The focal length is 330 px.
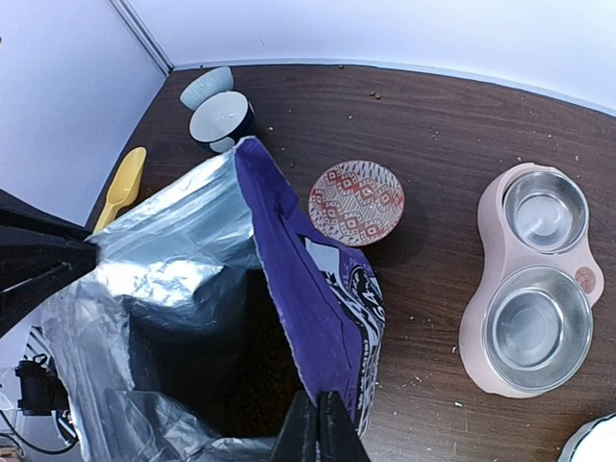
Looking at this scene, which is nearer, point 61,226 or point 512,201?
point 61,226

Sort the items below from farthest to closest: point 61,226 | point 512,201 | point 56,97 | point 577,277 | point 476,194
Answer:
point 56,97 > point 476,194 > point 512,201 > point 577,277 > point 61,226

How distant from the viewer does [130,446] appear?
12.2 centimetres

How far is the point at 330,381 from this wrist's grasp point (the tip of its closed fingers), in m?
0.011

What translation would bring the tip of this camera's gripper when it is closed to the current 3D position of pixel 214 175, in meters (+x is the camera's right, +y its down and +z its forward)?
(-0.042, -0.076, 0.038)

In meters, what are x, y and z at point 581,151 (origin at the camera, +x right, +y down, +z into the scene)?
(0.441, -0.126, 0.399)

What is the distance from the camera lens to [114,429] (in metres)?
0.122

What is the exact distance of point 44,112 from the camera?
1.544 ft

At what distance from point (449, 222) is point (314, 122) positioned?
0.276 meters

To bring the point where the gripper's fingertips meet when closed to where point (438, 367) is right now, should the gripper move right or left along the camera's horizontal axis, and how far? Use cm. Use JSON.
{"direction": "right", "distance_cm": 14.8}

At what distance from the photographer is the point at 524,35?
1.290 feet

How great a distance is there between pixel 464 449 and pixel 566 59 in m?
0.616

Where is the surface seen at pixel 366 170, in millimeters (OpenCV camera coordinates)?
(69, -75, 419)

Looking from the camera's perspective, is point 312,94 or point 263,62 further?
point 263,62

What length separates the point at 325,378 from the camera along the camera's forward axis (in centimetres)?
9.8

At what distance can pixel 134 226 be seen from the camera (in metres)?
0.142

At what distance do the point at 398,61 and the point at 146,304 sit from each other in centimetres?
58.6

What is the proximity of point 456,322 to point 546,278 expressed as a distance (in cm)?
12.2

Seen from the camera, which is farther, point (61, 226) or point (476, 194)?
point (476, 194)

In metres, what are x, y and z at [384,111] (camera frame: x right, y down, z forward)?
(0.118, -0.194, 0.509)

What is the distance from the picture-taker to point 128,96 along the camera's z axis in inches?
26.15

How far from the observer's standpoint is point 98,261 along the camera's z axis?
14.9 centimetres

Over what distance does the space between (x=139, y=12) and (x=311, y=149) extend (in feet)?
1.848

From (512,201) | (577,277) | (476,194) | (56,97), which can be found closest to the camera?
(577,277)

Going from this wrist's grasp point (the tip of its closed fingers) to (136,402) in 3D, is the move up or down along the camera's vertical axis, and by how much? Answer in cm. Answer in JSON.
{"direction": "down", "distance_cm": 4.0}

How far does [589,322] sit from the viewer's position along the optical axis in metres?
0.261

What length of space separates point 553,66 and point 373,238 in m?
0.458
